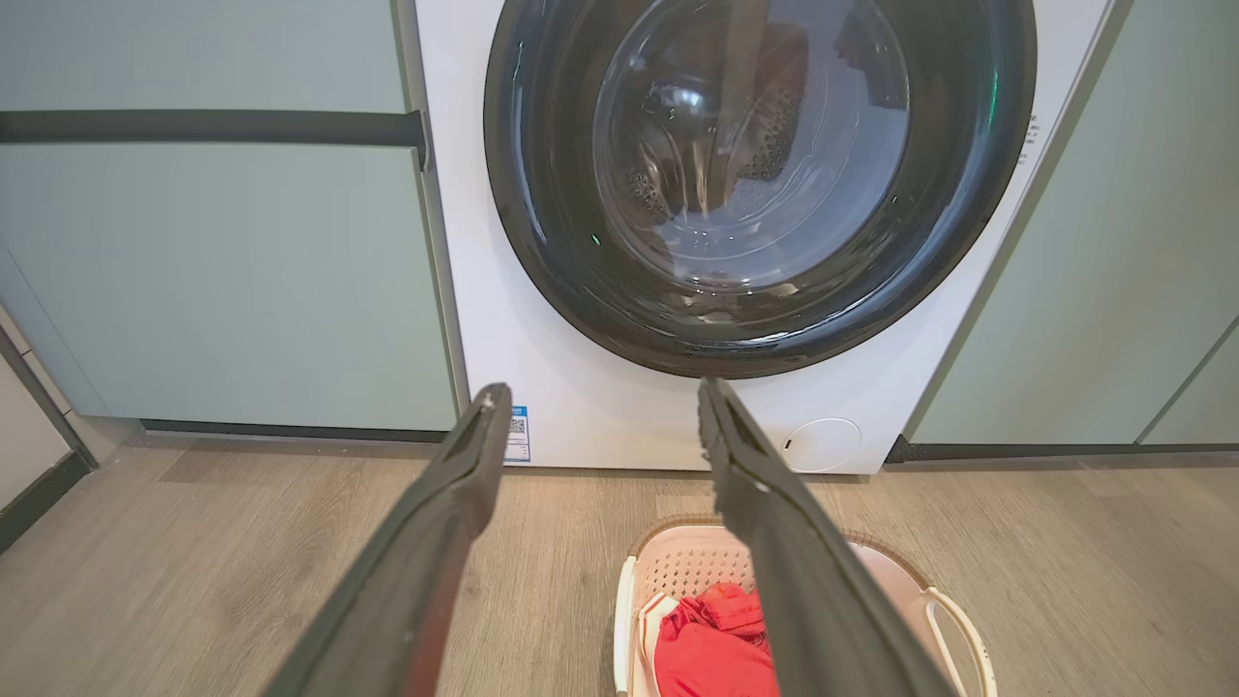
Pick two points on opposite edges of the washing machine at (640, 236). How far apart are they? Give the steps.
Physical size ≈ 60.5 cm
Edge pixels: (445, 236), (1003, 236)
Apparent size = 1003 - 445 = 558 px
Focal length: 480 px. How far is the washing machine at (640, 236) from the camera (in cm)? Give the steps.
Distance from the camera = focal length * physical size / apparent size = 480 * 60.5 / 558 = 52.0 cm
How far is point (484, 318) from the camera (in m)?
0.555
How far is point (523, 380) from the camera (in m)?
0.607
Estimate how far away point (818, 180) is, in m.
0.491
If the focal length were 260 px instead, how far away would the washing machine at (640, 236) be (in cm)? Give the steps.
Distance from the camera = focal length * physical size / apparent size = 260 * 60.5 / 558 = 28.2 cm
